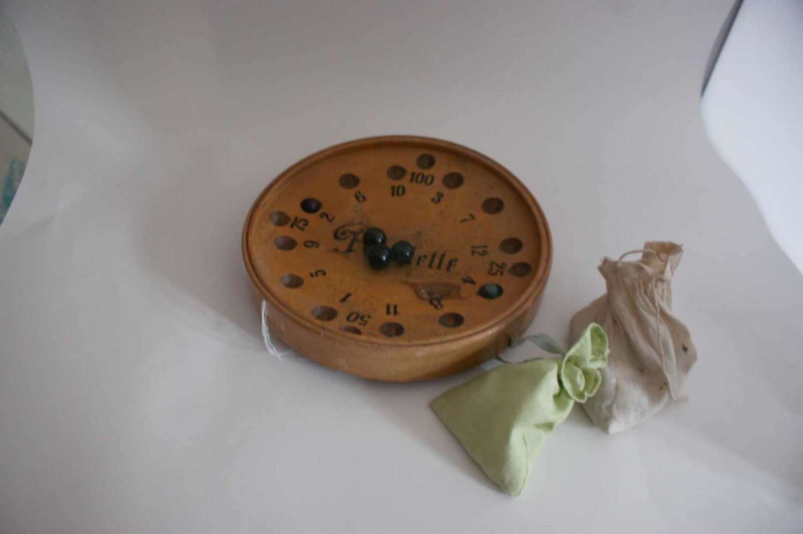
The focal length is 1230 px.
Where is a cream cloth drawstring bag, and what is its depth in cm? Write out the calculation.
Pixel: (638, 339)
Endpoints: (629, 427), (646, 242)
Span in pixels = sqrt((646 - 629)^2 + (427 - 242)^2) = 186 px
Actual span ≈ 12.1 cm
Distance from the camera = focal length * actual span / span in pixels = 1230 * 12.1 / 186 = 80.0 cm
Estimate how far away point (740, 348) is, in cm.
84.8
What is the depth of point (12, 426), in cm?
80.2
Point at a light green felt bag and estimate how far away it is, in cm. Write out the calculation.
Pixel: (522, 405)
Endpoints: (466, 449), (605, 336)
Span in pixels = sqrt((605 - 466)^2 + (449 - 336)^2) = 179 px
Actual span ≈ 11.4 cm
Distance from the camera = focal length * actual span / span in pixels = 1230 * 11.4 / 179 = 78.3 cm
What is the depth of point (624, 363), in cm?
80.1
